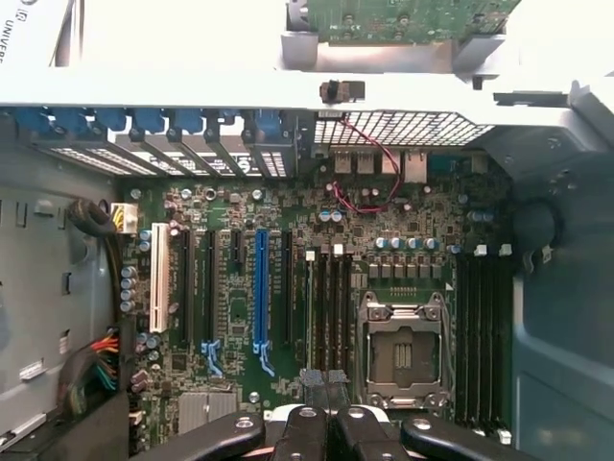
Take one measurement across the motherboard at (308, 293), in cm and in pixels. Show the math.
Physical size: about 27.3 cm
Opposite edges: (124, 312), (456, 279)
Size in pixels = sqrt((456 - 124)^2 + (312 - 279)^2) = 334 px
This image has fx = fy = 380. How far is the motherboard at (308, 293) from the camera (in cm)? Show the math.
Distance from the camera = focal length * physical size / size in pixels = 380 * 27.3 / 334 = 31.1 cm
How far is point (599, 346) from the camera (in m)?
0.224
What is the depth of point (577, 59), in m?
0.341
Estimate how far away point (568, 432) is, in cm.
24.7
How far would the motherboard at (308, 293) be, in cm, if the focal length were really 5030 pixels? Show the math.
Distance from the camera = focal length * physical size / size in pixels = 5030 * 27.3 / 334 = 411.1 cm
